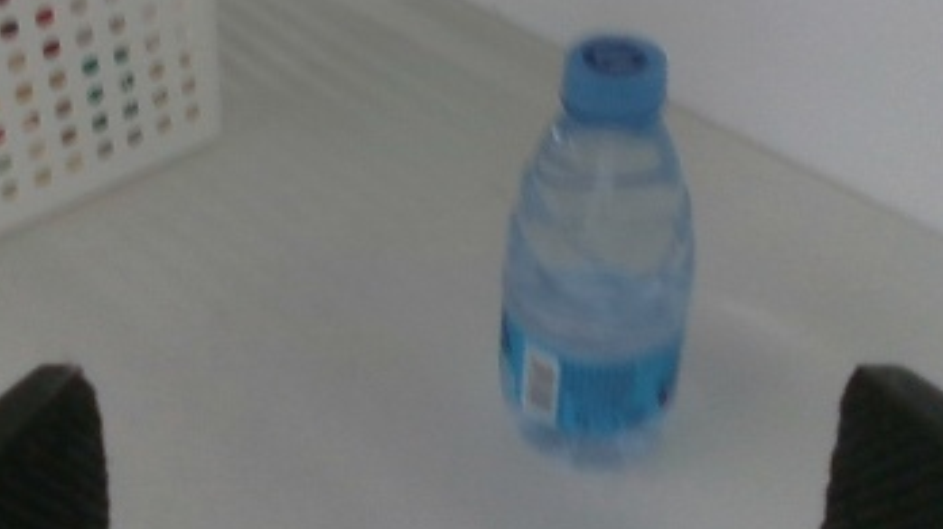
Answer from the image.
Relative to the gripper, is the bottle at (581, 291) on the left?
no
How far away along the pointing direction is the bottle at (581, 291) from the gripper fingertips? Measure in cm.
24.6
